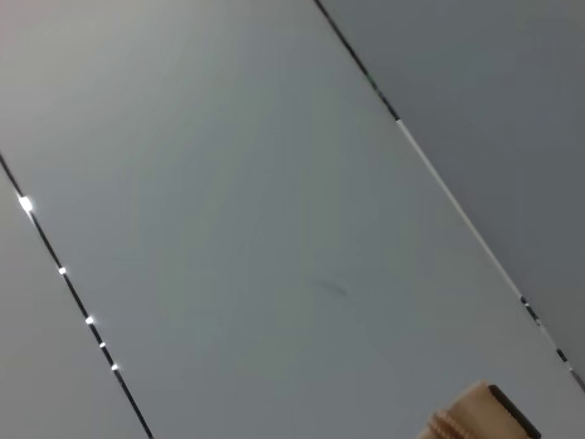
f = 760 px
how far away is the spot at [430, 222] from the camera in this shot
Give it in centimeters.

~82.6 centimeters

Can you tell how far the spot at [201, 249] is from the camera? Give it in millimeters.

~799 millimeters

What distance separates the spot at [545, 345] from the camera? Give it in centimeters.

~79.5 centimeters

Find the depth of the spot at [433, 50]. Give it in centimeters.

~73.9 centimeters

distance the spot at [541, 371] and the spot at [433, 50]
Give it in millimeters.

~343 millimeters

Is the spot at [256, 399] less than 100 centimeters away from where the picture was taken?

Yes

